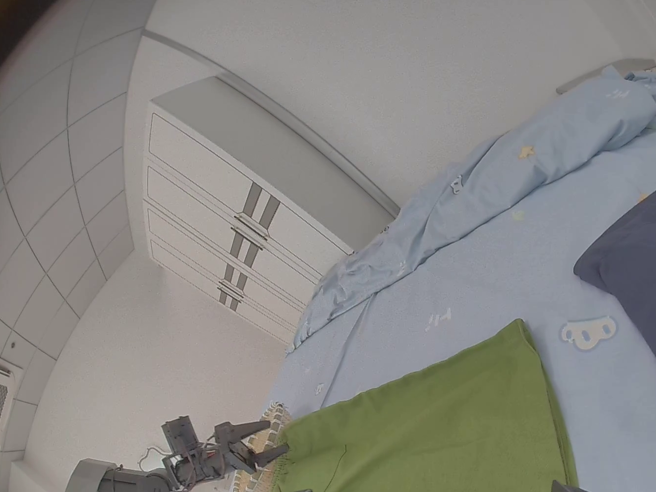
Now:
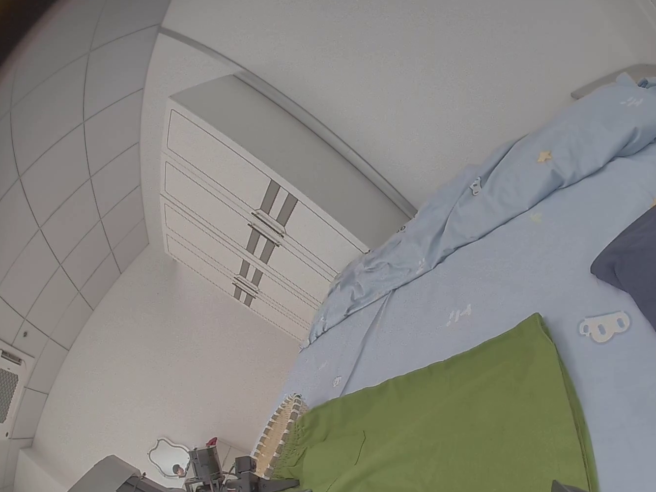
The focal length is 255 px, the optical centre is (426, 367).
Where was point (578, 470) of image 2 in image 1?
hidden
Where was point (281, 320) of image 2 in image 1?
[268, 324]
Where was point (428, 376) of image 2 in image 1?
[405, 386]
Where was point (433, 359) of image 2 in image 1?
[412, 367]
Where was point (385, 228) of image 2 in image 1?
[370, 229]
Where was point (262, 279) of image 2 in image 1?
[247, 283]
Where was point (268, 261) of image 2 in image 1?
[252, 264]
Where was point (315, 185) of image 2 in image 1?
[297, 186]
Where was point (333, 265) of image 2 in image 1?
[318, 267]
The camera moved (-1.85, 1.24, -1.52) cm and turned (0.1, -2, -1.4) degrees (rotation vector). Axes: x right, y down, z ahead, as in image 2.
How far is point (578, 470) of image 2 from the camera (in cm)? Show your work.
In image 1: hidden, so can't triangulate
Estimated depth ≈ 16.9 cm
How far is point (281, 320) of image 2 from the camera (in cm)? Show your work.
In image 1: (268, 324)
Lens distortion: too large to triangulate
Estimated depth ≈ 215.6 cm
